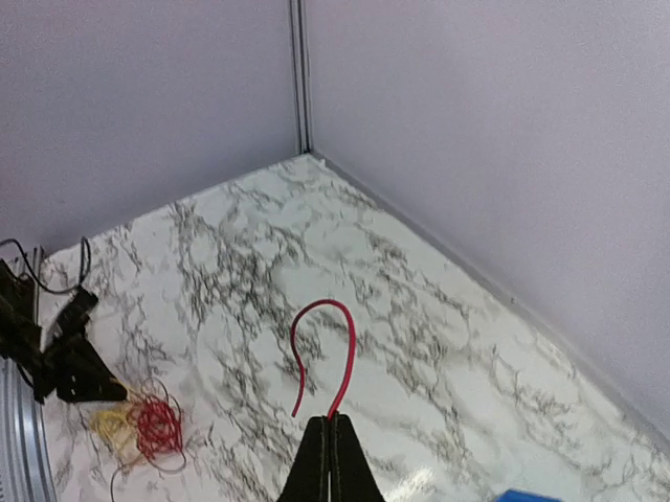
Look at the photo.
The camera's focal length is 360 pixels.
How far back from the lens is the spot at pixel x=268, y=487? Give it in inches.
About 13.3 inches.
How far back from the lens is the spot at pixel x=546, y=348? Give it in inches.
About 17.8 inches.
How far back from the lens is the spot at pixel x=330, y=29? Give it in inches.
About 26.0 inches.
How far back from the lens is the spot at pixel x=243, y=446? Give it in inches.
About 14.8 inches.
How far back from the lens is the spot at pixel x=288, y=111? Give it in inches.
About 34.5 inches.
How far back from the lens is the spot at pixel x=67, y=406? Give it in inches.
About 15.6 inches.
